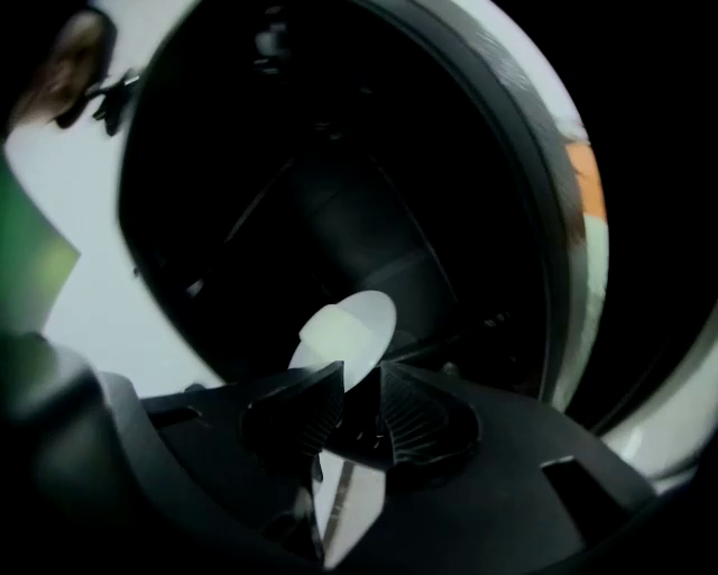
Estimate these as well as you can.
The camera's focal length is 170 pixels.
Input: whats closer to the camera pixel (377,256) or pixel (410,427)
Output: pixel (410,427)
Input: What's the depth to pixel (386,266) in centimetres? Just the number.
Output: 38.3
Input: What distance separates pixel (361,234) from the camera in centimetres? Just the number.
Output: 35.7
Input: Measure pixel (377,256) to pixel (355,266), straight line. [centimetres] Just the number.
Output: 5.6
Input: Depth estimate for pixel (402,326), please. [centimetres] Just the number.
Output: 44.4
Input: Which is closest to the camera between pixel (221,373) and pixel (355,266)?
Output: pixel (221,373)
